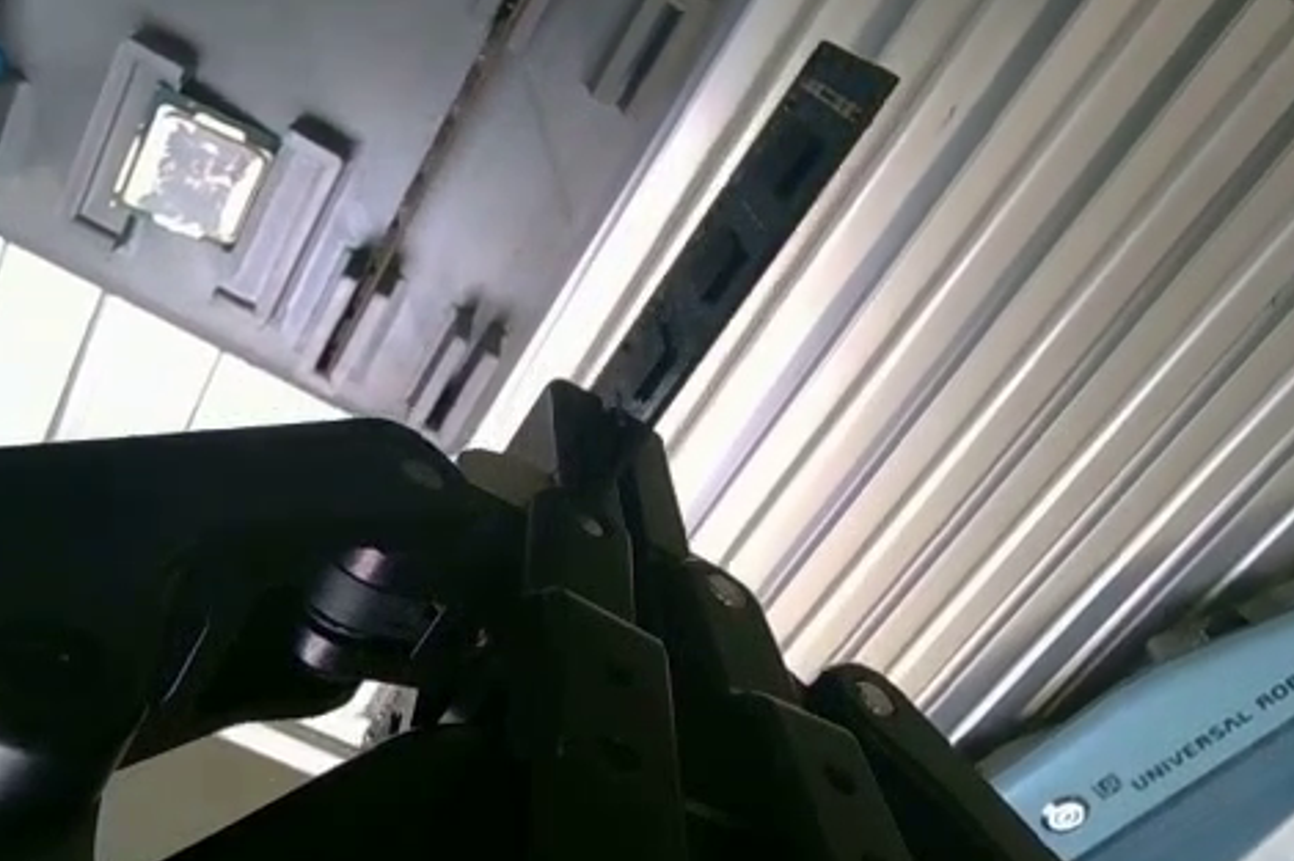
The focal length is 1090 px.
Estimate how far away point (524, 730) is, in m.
0.08
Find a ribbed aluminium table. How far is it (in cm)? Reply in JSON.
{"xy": [1050, 248], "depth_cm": 33.0}
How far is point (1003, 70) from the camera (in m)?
0.31
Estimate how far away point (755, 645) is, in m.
0.11
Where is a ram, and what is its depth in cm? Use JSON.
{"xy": [744, 235], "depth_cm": 14.0}
